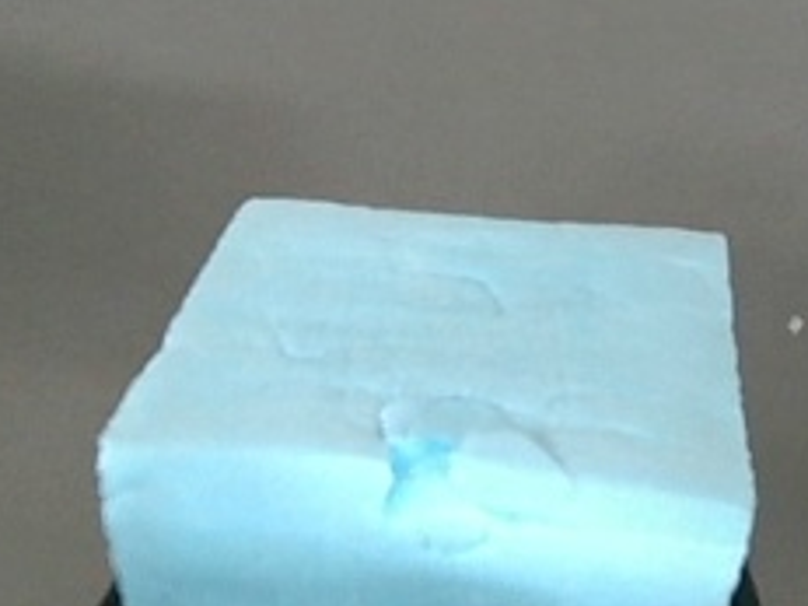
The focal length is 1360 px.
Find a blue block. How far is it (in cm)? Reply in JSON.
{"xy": [431, 481], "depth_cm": 11.8}
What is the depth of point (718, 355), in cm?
14.0
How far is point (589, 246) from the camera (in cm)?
15.8
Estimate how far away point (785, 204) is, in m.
0.336
